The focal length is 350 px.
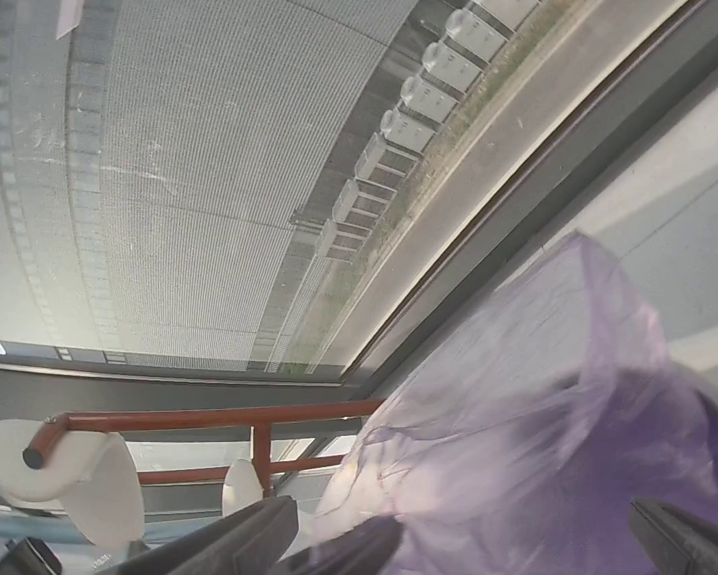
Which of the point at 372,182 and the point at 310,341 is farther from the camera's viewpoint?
the point at 310,341

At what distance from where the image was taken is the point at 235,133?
0.464 meters

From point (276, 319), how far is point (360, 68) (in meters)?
0.543

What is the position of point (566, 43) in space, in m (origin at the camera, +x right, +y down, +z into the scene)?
(0.249, -0.338, 0.368)

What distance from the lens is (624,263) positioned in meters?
0.396

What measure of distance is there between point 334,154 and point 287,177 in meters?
0.078

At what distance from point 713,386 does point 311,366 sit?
35.99 inches

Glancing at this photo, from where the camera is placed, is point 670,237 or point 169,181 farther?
point 169,181

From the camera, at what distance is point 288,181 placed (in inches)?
21.04

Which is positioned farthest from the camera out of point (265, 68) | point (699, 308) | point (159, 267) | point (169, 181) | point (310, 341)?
point (310, 341)

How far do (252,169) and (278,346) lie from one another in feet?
1.614

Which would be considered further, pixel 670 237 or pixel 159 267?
pixel 159 267

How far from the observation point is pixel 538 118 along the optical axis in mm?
463

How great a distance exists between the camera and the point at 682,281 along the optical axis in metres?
0.316

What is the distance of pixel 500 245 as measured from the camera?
0.574 meters

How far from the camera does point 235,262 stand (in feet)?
2.127

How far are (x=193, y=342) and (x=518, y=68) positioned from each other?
83.4 centimetres

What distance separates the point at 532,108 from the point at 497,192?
0.536ft

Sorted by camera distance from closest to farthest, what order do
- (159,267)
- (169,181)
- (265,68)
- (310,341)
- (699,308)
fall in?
(699,308), (265,68), (169,181), (159,267), (310,341)

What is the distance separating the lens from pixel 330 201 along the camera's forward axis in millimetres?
571

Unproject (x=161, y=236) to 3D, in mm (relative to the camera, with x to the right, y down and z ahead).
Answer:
(-330, -87, 580)

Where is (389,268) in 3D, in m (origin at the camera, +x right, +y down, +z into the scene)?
(0.059, -0.039, 0.713)

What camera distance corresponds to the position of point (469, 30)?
0.369m
